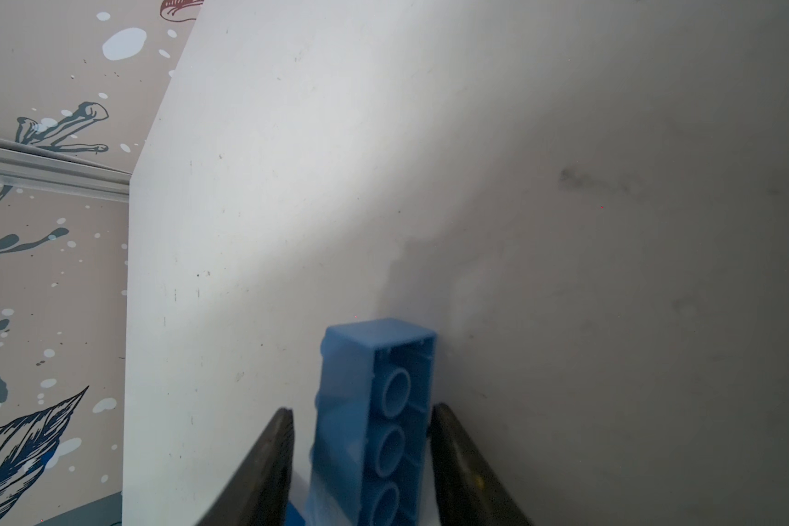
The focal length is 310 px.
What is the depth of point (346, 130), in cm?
13.2
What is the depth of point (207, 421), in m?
0.211
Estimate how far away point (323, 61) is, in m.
0.147
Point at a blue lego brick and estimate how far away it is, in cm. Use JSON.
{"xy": [377, 494], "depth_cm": 7.8}
